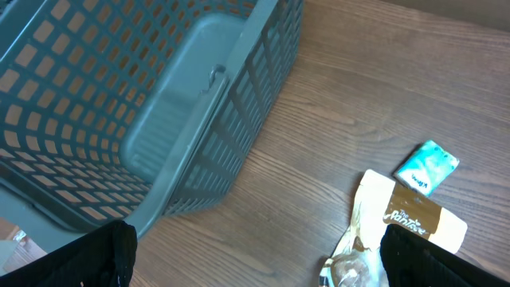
- How far should I advance the hand so its fingertips are level with the small teal pack? Roughly is fine. Use a full sentence.
- Only counting the approach direction, the small teal pack is forward of the fingertip plane by 26 cm.
- How far is it, along the gripper's heading, from the fingertips to the beige snack bag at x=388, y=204? Roughly is fine. Use a full sentence.
- In the gripper's forward direction, the gap from the tips to the beige snack bag measures 21 cm.
- Give the lateral move that would center the gripper on the small teal pack. Roughly is fine. Use a full sentence.
- I need to move sideways to line up with the small teal pack, and the move is 26 cm to the right.
